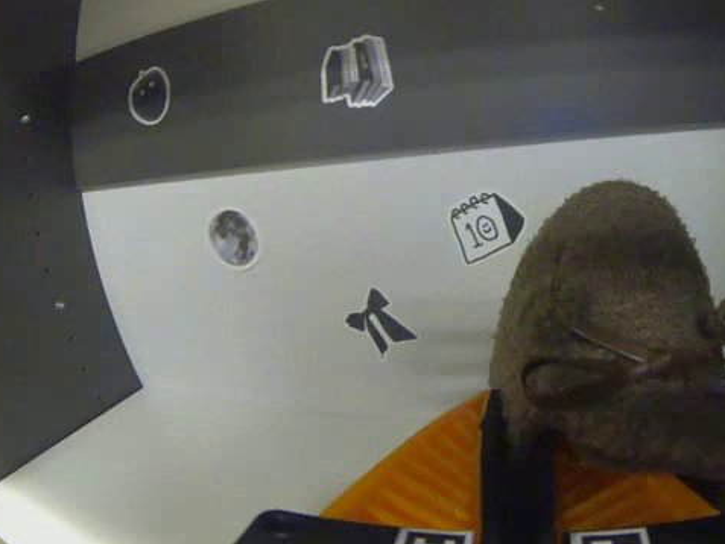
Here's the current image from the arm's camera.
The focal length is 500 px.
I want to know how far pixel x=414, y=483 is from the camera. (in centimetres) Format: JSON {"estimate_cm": 10.2}
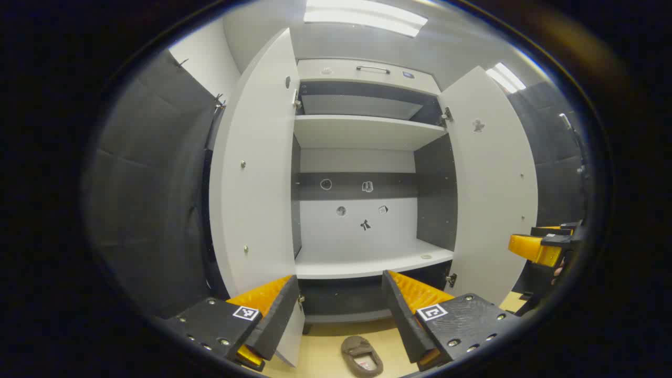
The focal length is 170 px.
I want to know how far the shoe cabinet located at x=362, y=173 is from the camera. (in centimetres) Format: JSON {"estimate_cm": 68.4}
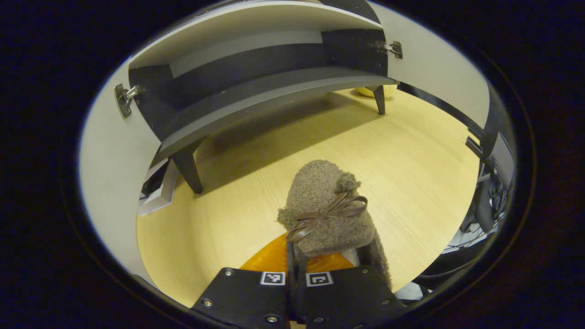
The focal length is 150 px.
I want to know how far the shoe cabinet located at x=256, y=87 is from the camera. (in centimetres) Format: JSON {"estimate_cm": 20.2}
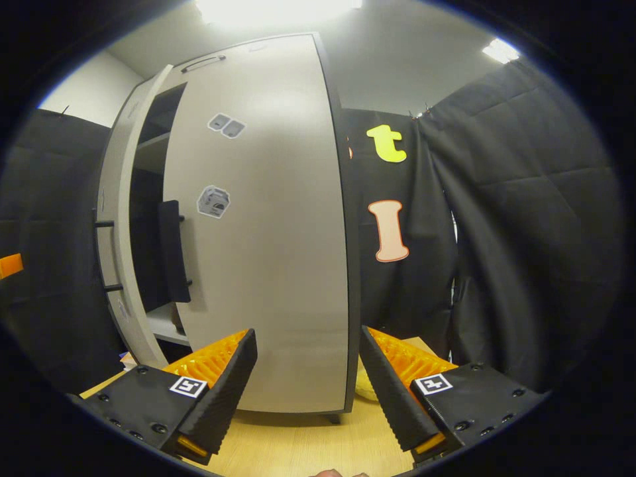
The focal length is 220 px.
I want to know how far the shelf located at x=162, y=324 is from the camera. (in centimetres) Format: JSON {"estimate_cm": 33.9}
